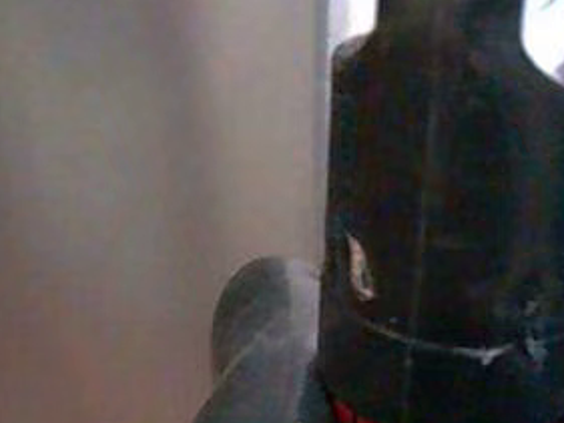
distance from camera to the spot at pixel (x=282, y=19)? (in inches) 34.7
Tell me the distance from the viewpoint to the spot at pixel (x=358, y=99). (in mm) 61
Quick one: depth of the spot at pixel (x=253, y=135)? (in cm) 89.4
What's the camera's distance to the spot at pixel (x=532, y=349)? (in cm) 6.1
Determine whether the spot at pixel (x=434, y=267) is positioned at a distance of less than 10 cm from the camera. yes
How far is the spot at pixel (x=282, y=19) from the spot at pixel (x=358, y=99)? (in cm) 84.3
